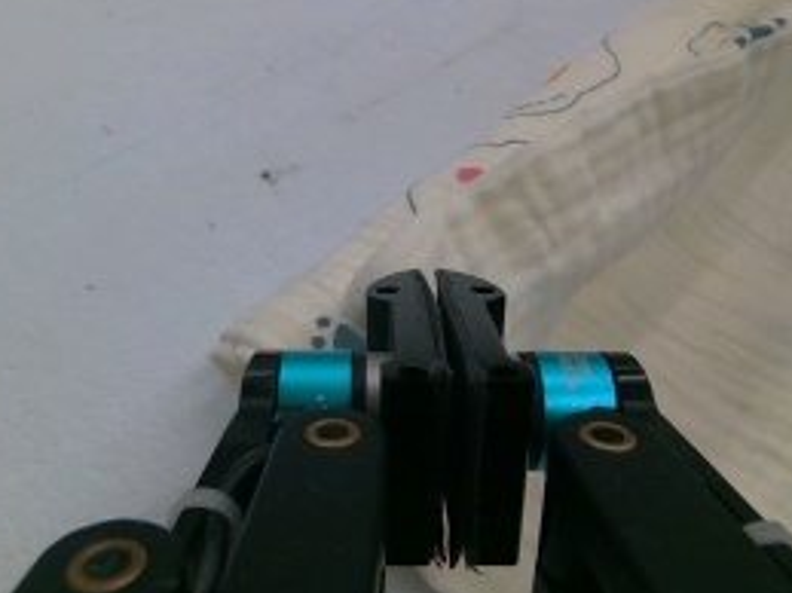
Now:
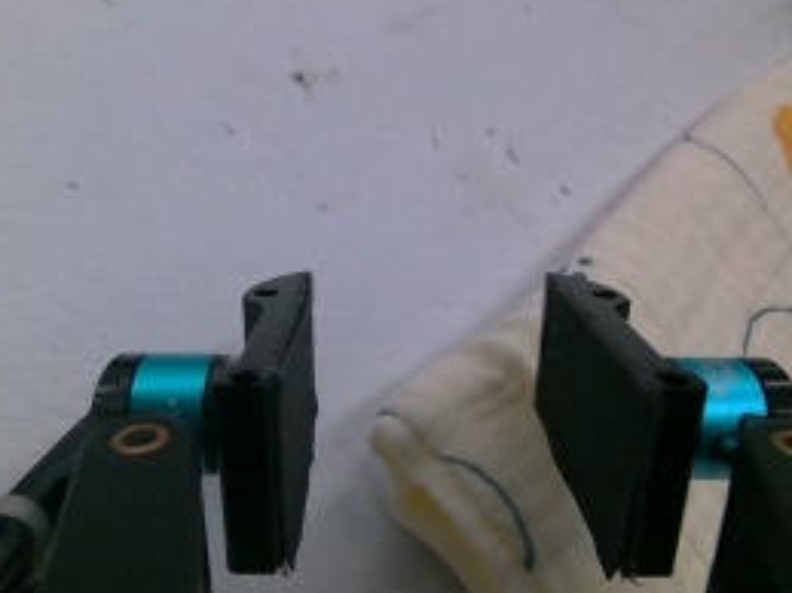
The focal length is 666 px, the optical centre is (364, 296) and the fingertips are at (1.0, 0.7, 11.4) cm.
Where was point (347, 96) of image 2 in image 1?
[306, 186]
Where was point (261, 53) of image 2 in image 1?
[234, 159]
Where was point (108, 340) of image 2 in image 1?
[127, 407]
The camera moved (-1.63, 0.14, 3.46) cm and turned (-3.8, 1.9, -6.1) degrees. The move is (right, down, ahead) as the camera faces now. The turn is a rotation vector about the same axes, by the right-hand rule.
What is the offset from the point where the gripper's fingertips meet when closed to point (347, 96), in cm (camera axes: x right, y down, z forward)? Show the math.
Match in image 1: (306, 186)
Lens distortion: small
Without the rotation = (306, 186) rotated by (3.8, -1.9, 6.1) degrees = (297, 133)
Parallax in x = 297 - 347 = -50 px
Pixels from centre = 297 - 364 = -67 px
Depth = (focal length * move right - pixels from centre * move ahead) / parallax = (666 * (-1.63) - (-67) * 3.46) / (-50) = (-1085.58 - (-231.82)) / (-50) = -853.76 / (-50) = 17.1 cm
Right of the camera = (x - centre x) * depth / focal length = (347 - 364) * 17.1 / 666 = -0.4 cm
Down from the camera = (y - centre y) * depth / focal length = (96 - 296) * 17.1 / 666 = -5.1 cm
Offset = (right, down, depth) - fingertips = (-0.4, -5.1, 17.1) - (1.0, 0.7, 11.4) = (-1.4, -5.8, 5.7) cm
Would closing now pinch that exact spot? no
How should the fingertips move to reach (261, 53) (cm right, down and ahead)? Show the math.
Match in image 1: (234, 159)
Lens distortion: small
Without the rotation = (234, 159) rotated by (3.8, -1.9, 6.1) degrees = (227, 97)
Parallax in y = 97 - 53 = 44 px
Pixels from centre = 97 - 296 = -199 px
Depth = (focal length * move down - pixels from centre * move ahead) / parallax = (666 * 0.14 - (-199) * 3.46) / 44 = (93.24 - (-688.54)) / 44 = 781.78 / 44 = 17.8 cm
Right of the camera = (x - centre x) * depth / focal length = (261 - 364) * 17.8 / 666 = -2.8 cm
Down from the camera = (y - centre y) * depth / focal length = (53 - 296) * 17.8 / 666 = -6.5 cm
Offset = (right, down, depth) - fingertips = (-2.8, -6.5, 17.8) - (1.0, 0.7, 11.4) = (-3.8, -7.2, 6.4) cm
Would closing now pinch that exact spot? no
